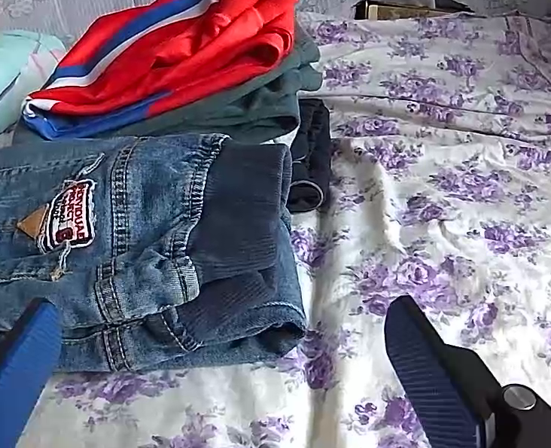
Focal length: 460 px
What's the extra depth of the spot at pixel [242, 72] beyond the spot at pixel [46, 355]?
Roughly 8.3 inches

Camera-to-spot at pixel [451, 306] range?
Roughly 9.9 inches

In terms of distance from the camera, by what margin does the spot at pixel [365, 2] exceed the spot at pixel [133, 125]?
Roughly 11.0 inches

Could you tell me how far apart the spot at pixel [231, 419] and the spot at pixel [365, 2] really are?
Roughly 23.3 inches

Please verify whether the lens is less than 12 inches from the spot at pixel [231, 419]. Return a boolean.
True

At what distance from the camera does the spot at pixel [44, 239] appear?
Roughly 9.1 inches

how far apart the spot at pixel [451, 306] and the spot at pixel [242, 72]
Roughly 8.0 inches

